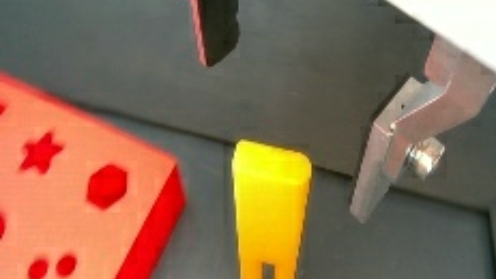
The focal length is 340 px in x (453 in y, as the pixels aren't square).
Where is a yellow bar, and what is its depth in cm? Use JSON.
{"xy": [271, 185], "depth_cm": 16.8}
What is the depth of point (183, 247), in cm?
31.2
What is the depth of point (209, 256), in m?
0.309
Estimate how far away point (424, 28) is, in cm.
31.0
